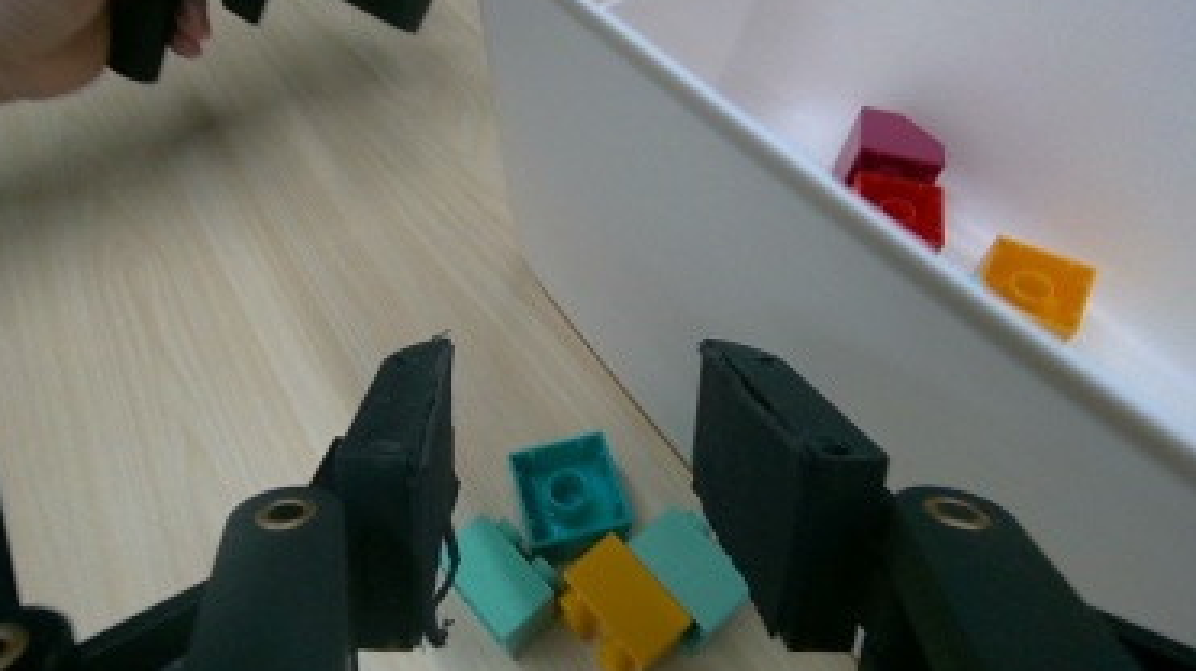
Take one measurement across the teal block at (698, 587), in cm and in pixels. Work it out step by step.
Physical size ≈ 3.1 cm
Edges: (654, 523), (723, 624)
Size in the image = √((723 - 654)² + (624 - 523)²) = 122 px
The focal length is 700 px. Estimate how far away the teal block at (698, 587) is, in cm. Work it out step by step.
Distance = focal length × physical size / size in the image = 700 × 3.1 / 122 = 17.8 cm
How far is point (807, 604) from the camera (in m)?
0.075
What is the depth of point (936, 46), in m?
0.262
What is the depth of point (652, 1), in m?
0.257
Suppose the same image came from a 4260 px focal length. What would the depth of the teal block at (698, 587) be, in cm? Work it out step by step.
Distance = focal length × physical size / size in the image = 4260 × 3.1 / 122 = 108.2 cm
